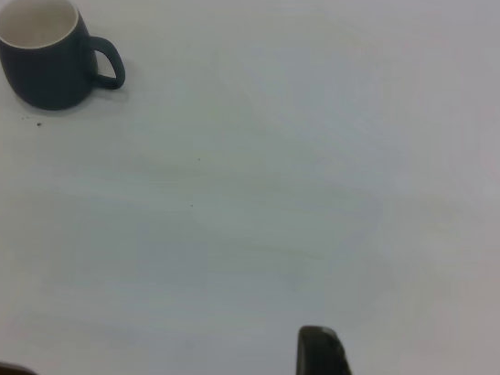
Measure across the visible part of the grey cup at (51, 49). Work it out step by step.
True span: about 9.4 cm
Endpoints: (2, 69), (89, 34)
Apparent span = sqrt((89 - 2)^2 + (69 - 34)^2) = 94 px
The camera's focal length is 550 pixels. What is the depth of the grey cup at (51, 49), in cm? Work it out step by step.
Depth = focal length * true span / apparent span = 550 * 9.4 / 94 = 55.0 cm
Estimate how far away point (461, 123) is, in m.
0.57
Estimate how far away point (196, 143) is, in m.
0.56
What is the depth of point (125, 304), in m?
0.48
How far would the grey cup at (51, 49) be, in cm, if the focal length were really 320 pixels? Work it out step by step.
Depth = focal length * true span / apparent span = 320 * 9.4 / 94 = 32.0 cm
